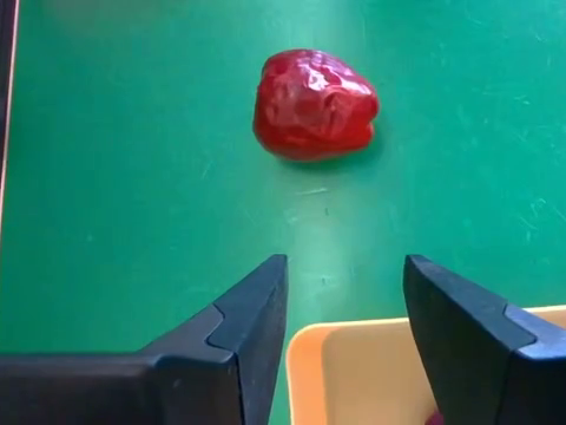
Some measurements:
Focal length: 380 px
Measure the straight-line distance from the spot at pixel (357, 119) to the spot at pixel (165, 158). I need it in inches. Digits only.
6.9

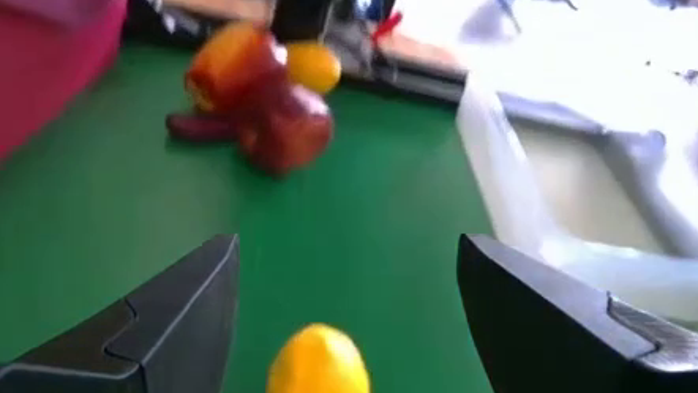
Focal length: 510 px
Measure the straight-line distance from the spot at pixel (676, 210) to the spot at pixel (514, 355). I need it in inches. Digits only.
18.6

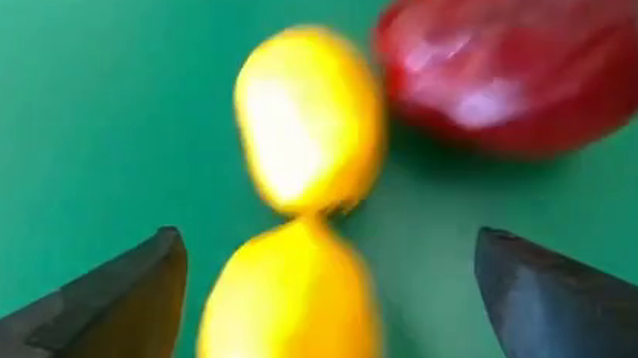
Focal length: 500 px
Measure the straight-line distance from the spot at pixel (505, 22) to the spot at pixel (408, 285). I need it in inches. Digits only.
3.6

